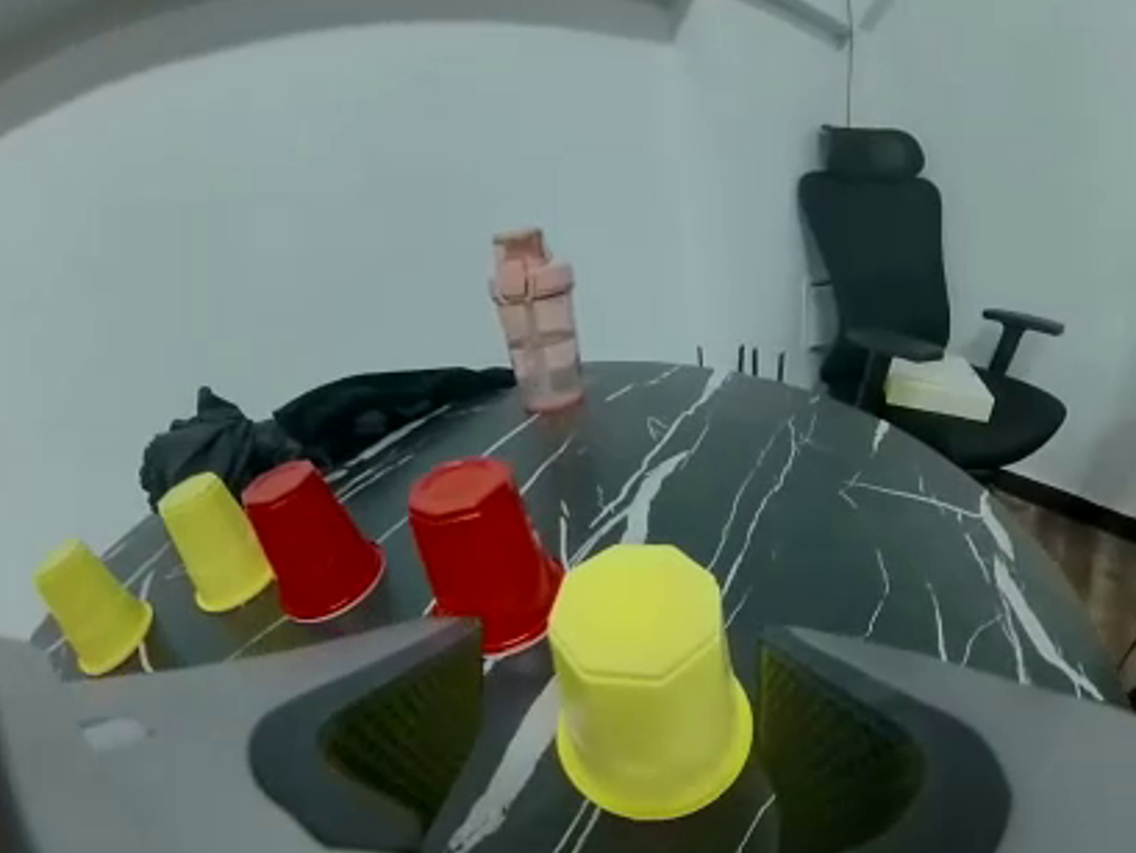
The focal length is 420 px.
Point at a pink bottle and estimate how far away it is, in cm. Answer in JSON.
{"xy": [531, 293], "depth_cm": 36.4}
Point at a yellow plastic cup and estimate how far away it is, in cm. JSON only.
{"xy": [654, 712], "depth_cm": 9.4}
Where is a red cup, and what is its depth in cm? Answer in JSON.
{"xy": [481, 554], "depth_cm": 16.7}
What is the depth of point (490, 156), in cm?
65.7
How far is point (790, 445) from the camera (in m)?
0.309
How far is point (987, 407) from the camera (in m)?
0.725
